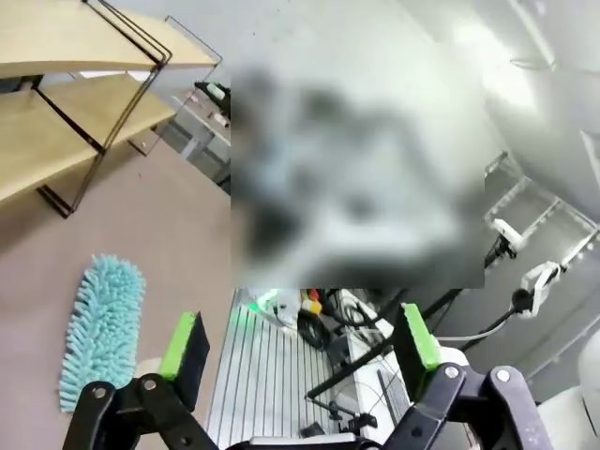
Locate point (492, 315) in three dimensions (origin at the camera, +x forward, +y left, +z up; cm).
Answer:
(262.7, -169.2, -75.6)

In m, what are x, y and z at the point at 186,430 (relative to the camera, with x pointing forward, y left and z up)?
(0.077, 0.031, -0.054)

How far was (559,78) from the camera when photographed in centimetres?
183.1

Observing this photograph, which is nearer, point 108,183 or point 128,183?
point 108,183

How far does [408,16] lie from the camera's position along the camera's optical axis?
2.999 m

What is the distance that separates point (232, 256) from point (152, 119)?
1.360ft

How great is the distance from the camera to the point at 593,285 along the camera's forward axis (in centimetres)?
194.8

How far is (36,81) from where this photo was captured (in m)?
0.441

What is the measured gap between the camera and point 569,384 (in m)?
1.645

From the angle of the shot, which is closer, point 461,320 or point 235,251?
point 235,251

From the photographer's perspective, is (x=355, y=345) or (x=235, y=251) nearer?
(x=235, y=251)

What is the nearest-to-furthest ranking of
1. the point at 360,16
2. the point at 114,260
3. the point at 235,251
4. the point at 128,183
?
the point at 114,260
the point at 128,183
the point at 235,251
the point at 360,16

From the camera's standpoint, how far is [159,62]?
42.3 cm

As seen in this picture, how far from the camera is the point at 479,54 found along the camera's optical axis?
2.572 meters

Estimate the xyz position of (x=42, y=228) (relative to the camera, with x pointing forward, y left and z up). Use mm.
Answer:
(474, 453, 3)

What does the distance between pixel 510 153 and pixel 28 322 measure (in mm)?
4393

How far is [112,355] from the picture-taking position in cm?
41.2

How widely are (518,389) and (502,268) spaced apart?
11.015ft

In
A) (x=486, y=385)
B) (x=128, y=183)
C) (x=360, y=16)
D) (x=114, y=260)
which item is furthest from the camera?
(x=360, y=16)

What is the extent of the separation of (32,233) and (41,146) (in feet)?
0.539

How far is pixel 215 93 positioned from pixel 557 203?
3.369 m

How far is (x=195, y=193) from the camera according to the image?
986mm

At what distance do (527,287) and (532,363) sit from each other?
49.73 inches
